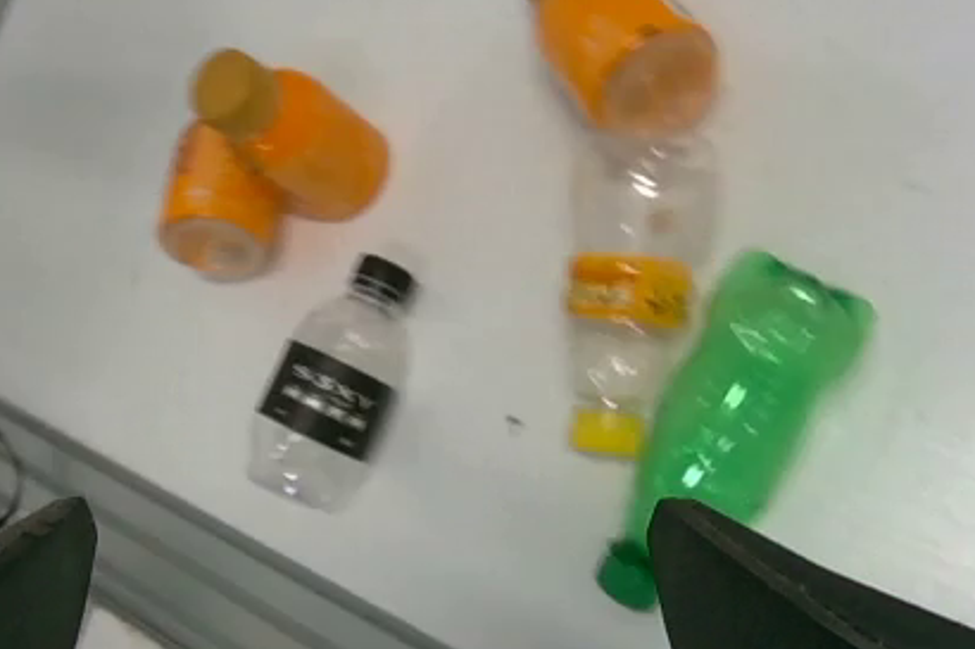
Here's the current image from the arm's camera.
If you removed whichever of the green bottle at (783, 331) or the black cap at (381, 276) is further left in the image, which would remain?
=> The green bottle.
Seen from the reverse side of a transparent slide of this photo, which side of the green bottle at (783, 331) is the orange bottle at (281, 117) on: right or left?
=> Right.
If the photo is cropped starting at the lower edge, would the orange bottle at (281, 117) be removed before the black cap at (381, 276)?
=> No.
